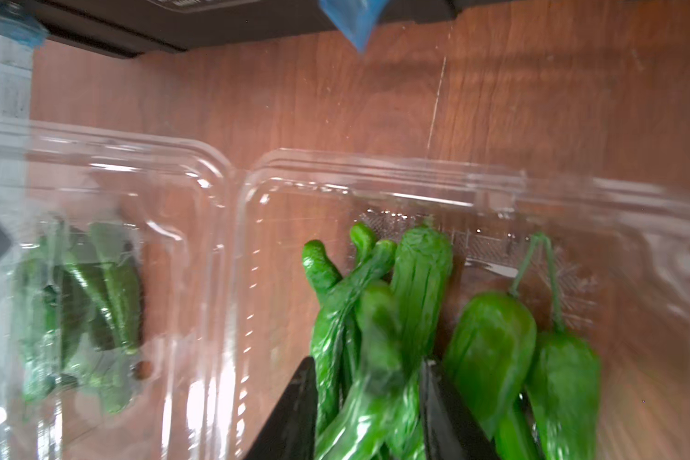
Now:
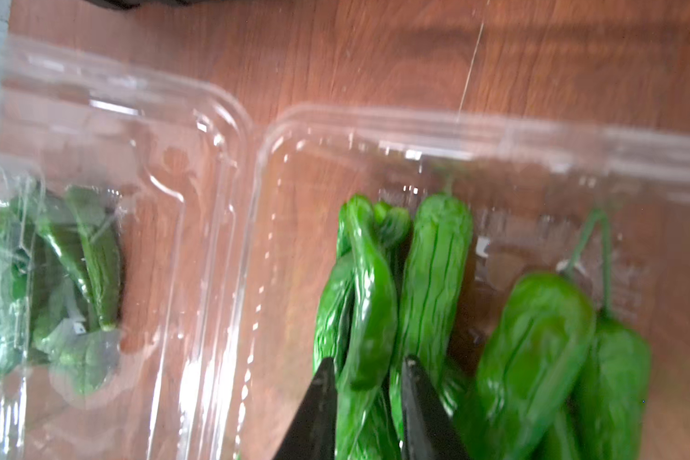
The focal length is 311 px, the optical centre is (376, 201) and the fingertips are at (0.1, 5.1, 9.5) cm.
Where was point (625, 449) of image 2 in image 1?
[576, 452]
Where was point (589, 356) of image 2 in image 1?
[535, 367]
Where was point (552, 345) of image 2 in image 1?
[489, 357]
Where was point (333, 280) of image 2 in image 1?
[325, 311]
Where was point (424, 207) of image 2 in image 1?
[404, 242]
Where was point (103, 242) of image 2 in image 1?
[123, 273]
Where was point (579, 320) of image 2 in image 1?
[517, 334]
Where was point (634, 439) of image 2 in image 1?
[587, 443]
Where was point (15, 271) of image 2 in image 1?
[47, 305]
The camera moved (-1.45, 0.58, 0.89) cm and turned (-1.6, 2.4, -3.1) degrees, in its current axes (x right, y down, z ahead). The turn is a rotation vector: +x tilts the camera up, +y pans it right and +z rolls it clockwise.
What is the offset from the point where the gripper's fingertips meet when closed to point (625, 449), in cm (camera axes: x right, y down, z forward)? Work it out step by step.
Match in image 1: (576, 452)
Lens distortion: small
With the camera's turn undone = (576, 452) rotated by (1.6, -2.4, 3.1) degrees = (541, 442)
Disparity in x = 541 − 625 = -84 px
Pixels from centre = 541 − 376 = 165 px
Depth = (focal length × move right − pixels from centre × move ahead) ÷ disparity = (311 × (-1.45) − 165 × 0.89) ÷ (-84) = (-450.95 − 146.85) ÷ (-84) = -597.8 ÷ (-84) = 7.1 cm
Right of the camera ≈ 5.7 cm
Down from the camera ≈ 5.3 cm
From the fingertips = (right, down, depth) − fingertips = (5.7, 5.3, 7.1) − (0.1, 5.1, 9.5) = (5.6, 0.2, -2.4) cm
Is that point where the fingertips would close? no
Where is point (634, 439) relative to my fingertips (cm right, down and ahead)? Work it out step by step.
Match in image 1: (587, 443)
Lens distortion: small
With the camera's turn undone = (587, 443) rotated by (1.6, -2.4, 3.1) degrees = (552, 434)
Disparity in x = 552 − 634 = -82 px
Pixels from centre = 552 − 376 = 176 px
Depth = (focal length × move right − pixels from centre × move ahead) ÷ disparity = (311 × (-1.45) − 176 × 0.89) ÷ (-82) = (-450.95 − 156.64) ÷ (-82) = -607.59 ÷ (-82) = 7.4 cm
Right of the camera ≈ 6.2 cm
Down from the camera ≈ 5.3 cm
From the fingertips = (right, down, depth) − fingertips = (6.2, 5.3, 7.4) − (0.1, 5.1, 9.5) = (6.1, 0.2, -2.1) cm
Is that point where the fingertips would close? no
